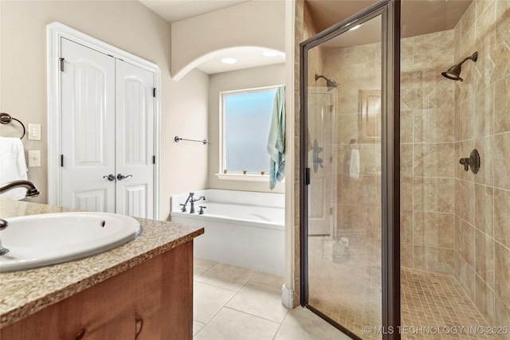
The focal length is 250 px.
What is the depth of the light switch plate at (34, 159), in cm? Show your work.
Edge pixels: (34, 150), (34, 167)
True size ≈ 12.2 cm
Size in pixels = 167 − 150 = 17 px
Depth = focal length × true size ÷ size in pixels = 250 × 12.2 ÷ 17 = 179.4 cm
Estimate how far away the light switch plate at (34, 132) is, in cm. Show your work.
Edge pixels: (34, 123), (34, 140)
True size ≈ 11.9 cm
Size in pixels = 140 − 123 = 17 px
Depth = focal length × true size ÷ size in pixels = 250 × 11.9 ÷ 17 = 175.0 cm
